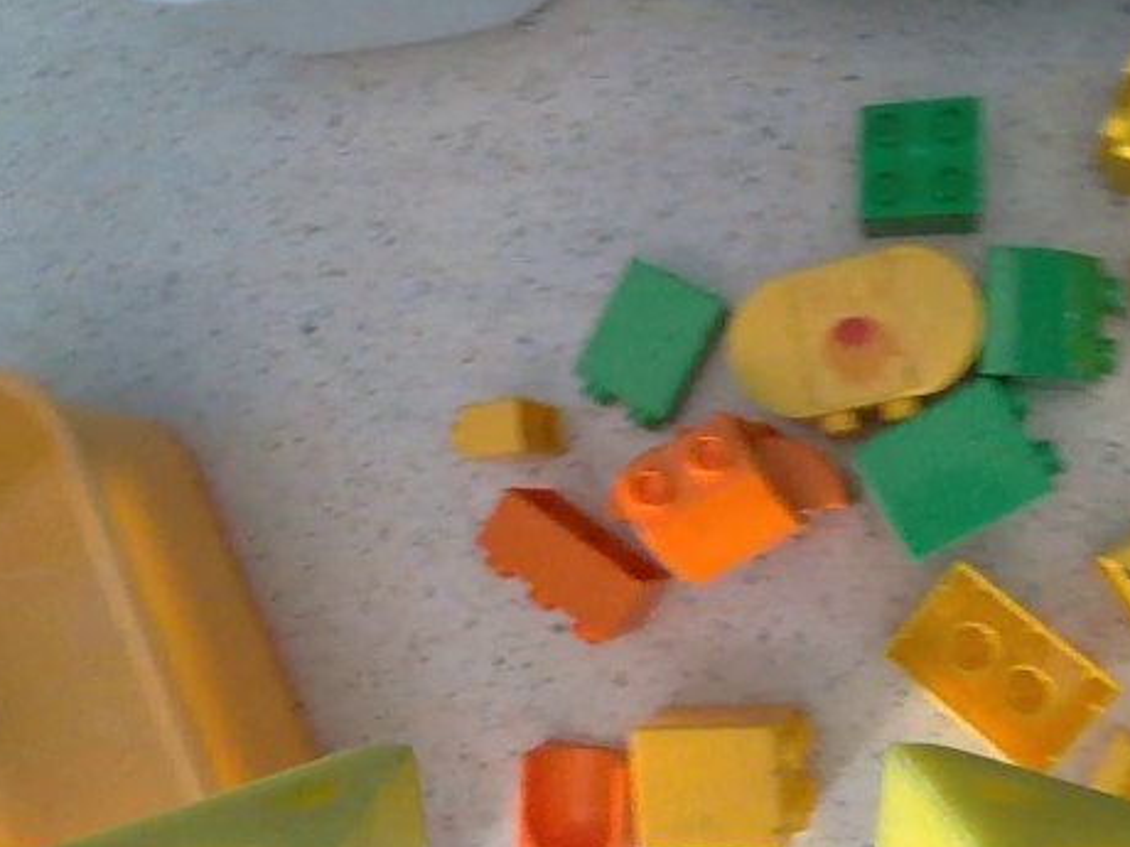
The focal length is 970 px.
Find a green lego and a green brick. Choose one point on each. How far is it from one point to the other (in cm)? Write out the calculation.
Green lego: pixel (659, 327), depth ≈ 27.6 cm
Green brick: pixel (954, 467), depth ≈ 23.2 cm
Gap across the image ≈ 8.0 cm
Depth gap = 27.6 - 23.2 = 4.4 cm
Straight-line distance = √(gap across the image² + depth gap²) = √(8.0² + 4.4²) = 9.1 cm
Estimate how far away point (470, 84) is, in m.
0.32
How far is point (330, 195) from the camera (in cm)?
33.3
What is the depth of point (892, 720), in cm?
26.2
